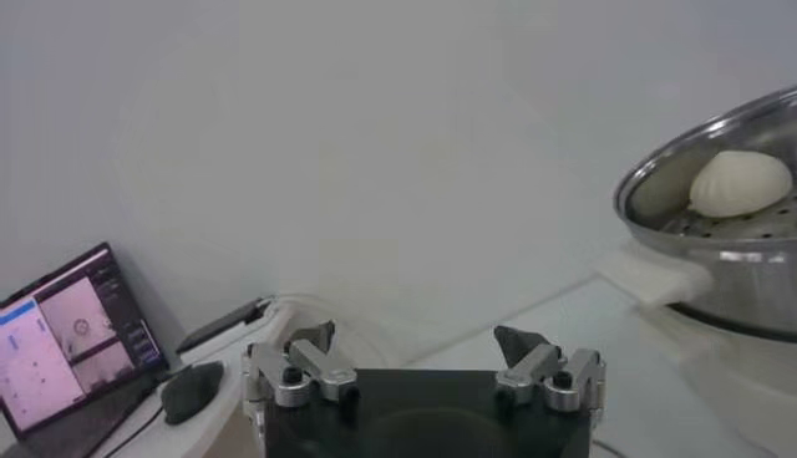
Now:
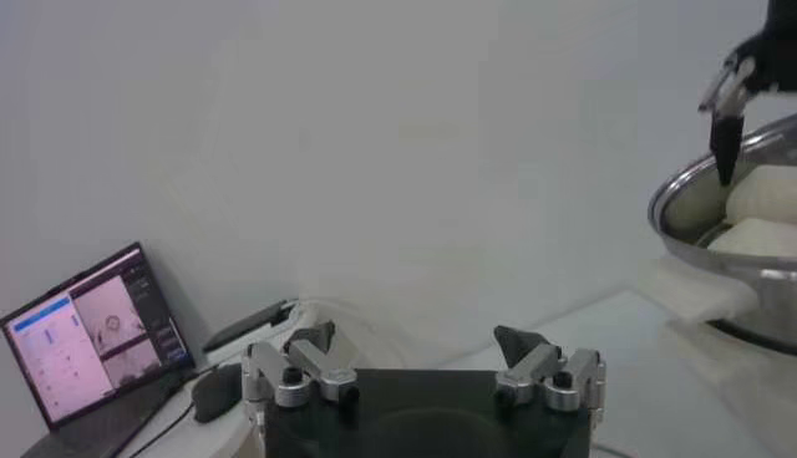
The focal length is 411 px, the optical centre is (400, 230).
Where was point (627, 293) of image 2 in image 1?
[600, 281]
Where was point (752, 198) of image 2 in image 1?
[714, 184]
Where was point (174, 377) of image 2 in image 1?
[148, 380]
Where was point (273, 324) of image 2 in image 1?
[247, 322]
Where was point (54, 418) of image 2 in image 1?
[22, 427]
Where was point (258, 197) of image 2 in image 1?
[229, 193]
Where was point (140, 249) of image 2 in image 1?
[108, 249]
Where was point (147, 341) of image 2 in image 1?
[118, 344]
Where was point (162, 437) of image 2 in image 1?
[132, 441]
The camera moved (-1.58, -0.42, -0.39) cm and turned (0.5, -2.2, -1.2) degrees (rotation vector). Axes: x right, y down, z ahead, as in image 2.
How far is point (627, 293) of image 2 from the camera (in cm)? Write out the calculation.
Same point in image 1: (600, 281)
Lens distortion: small
With the camera's turn undone = (600, 281) rotated by (-0.5, 2.2, 1.2) degrees = (619, 290)
Shift in x = 619 − 627 = -8 px, too small to triangulate
Estimated depth ≈ 64.9 cm
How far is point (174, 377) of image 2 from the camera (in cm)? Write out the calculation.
Same point in image 1: (148, 380)
Lens distortion: small
With the camera's turn undone = (148, 380) rotated by (-0.5, 2.2, 1.2) degrees = (165, 376)
Shift in x = 165 − 174 = -9 px, too small to triangulate
Estimated depth ≈ 71.3 cm
